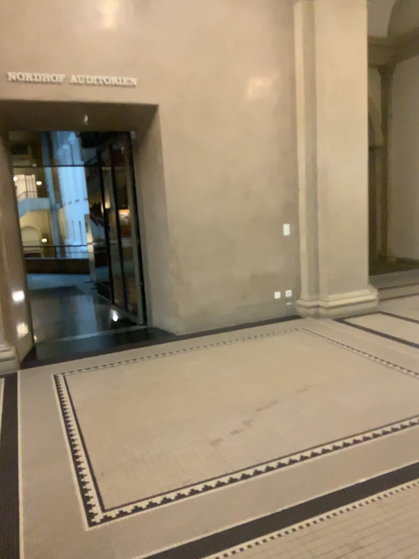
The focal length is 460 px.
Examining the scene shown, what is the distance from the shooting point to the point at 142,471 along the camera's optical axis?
2723mm

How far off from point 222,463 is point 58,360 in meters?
2.76

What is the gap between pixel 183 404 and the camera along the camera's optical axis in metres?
3.64

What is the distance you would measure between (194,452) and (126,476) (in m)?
0.45

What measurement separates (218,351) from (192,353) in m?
0.28

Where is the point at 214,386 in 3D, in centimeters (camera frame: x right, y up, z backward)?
(5, -97, -396)

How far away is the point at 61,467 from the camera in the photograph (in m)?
2.81

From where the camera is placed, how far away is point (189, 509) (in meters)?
2.37

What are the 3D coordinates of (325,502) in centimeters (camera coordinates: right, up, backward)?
(60, -117, -236)

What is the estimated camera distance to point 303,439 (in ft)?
9.85

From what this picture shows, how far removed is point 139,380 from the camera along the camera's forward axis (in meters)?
4.20

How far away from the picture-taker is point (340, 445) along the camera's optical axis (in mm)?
2902

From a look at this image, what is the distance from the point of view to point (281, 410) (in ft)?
11.2

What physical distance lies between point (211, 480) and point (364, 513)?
822 millimetres

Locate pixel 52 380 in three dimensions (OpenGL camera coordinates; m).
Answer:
(-1.45, -0.99, -4.29)

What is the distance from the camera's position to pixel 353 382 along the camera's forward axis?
12.6 feet
